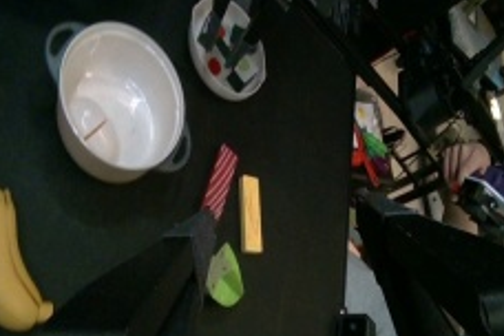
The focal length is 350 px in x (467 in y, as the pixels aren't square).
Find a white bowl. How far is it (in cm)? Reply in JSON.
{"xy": [200, 12], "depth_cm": 44.7}
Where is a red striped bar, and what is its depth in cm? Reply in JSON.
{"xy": [226, 164], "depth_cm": 43.9}
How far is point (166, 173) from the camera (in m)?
0.393
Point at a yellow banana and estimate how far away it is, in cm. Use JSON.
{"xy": [21, 306], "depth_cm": 26.2}
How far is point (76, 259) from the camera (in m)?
0.313
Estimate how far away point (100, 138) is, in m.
0.329
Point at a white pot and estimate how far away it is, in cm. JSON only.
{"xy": [120, 107], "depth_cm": 37.0}
